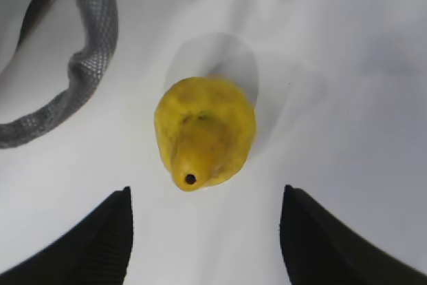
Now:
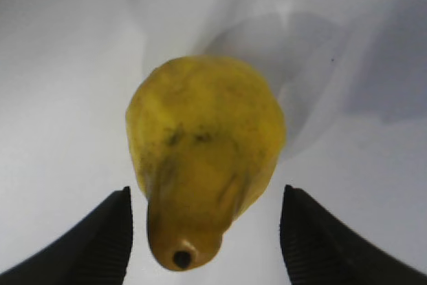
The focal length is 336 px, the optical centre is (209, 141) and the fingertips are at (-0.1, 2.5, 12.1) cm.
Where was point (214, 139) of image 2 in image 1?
[209, 118]
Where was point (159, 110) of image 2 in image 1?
[177, 105]
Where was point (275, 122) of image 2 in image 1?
[247, 113]
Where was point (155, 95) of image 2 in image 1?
[174, 97]
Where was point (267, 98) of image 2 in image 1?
[242, 100]
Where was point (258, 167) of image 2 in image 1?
[236, 138]
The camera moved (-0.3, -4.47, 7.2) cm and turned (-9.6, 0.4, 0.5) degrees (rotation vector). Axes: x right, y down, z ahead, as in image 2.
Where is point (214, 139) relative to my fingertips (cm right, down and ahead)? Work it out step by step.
Same point in image 1: (209, 118)
Lens distortion: small
With the camera's turn undone = (209, 118) rotated by (9.6, -0.4, -0.5) degrees = (206, 60)
Shift in y = 60 - 139 = -79 px
Pixels from centre = 60 - 141 = -81 px
Depth = (focal length * move down - pixels from centre * move ahead) / shift = (336 * (-4.47) - (-81) * 7.2) / (-79) = (-1501.92 - (-583.2)) / (-79) = -918.72 / (-79) = 11.6 cm
Right of the camera = (x - centre x) * depth / focal length = (214 - 209) * 11.6 / 336 = 0.2 cm
Down from the camera = (y - centre y) * depth / focal length = (139 - 141) * 11.6 / 336 = -0.1 cm
From the fingertips = (right, down, depth) - fingertips = (0.2, -0.1, 11.6) - (-0.1, 2.5, 12.1) = (0.3, -2.6, -0.5) cm
Is that point where the fingertips would close? no
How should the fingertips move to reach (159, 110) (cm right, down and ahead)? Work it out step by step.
Same point in image 1: (177, 105)
Lens distortion: small
With the camera's turn undone = (177, 105) rotated by (9.6, -0.4, -0.5) degrees = (173, 47)
Shift in y = 47 - 110 = -63 px
Pixels from centre = 47 - 141 = -94 px
Depth = (focal length * move down - pixels from centre * move ahead) / shift = (336 * (-4.47) - (-94) * 7.2) / (-63) = (-1501.92 - (-676.8)) / (-63) = -825.12 / (-63) = 13.1 cm
Right of the camera = (x - centre x) * depth / focal length = (159 - 209) * 13.1 / 336 = -1.9 cm
Down from the camera = (y - centre y) * depth / focal length = (110 - 141) * 13.1 / 336 = -1.2 cm
From the fingertips = (right, down, depth) - fingertips = (-1.9, -1.2, 13.1) - (-0.1, 2.5, 12.1) = (-1.8, -3.7, 1.0) cm
Is that point where the fingertips would close? no
